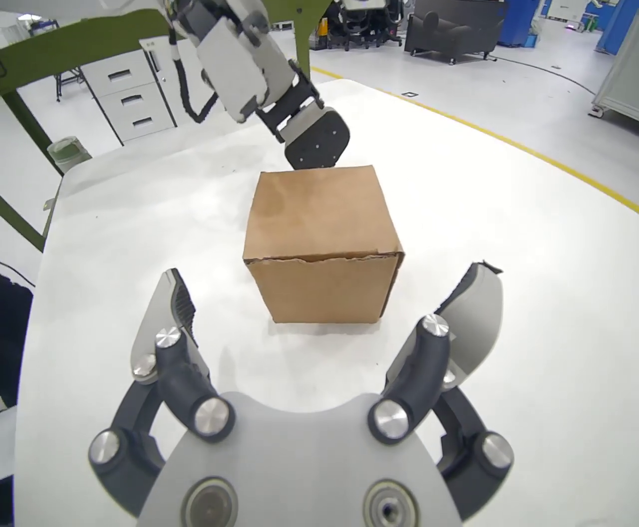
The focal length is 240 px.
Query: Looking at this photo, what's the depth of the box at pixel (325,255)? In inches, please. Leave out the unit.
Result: 4.9
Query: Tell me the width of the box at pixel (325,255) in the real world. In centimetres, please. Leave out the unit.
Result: 8.2
